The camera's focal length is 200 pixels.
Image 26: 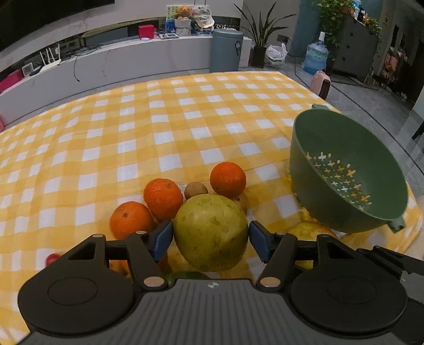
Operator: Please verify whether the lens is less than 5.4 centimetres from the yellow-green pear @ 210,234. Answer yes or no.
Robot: No.
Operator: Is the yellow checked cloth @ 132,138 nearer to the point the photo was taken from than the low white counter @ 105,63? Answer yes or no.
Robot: Yes.
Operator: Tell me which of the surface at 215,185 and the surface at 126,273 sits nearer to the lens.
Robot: The surface at 126,273.
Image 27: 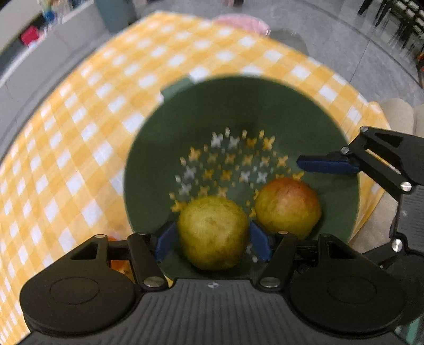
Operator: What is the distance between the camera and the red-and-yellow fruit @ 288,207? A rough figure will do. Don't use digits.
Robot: Sixteen centimetres.
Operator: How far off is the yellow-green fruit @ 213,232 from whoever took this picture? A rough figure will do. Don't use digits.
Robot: Twelve centimetres.
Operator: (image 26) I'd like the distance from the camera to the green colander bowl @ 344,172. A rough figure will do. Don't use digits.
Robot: Thirty centimetres.
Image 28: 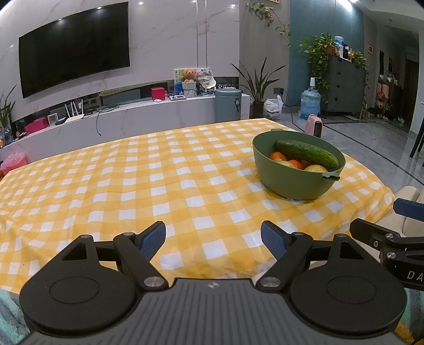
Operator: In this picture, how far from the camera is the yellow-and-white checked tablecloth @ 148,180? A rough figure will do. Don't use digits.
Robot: Forty-two centimetres.
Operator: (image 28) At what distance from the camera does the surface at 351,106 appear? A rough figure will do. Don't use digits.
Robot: Two hundred sixty centimetres.
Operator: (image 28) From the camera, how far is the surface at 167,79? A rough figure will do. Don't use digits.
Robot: One hundred eighty-three centimetres.
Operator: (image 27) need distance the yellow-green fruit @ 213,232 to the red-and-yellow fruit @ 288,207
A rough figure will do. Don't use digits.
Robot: Seven centimetres.
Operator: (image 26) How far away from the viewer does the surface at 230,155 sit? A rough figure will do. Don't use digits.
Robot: Thirty centimetres.
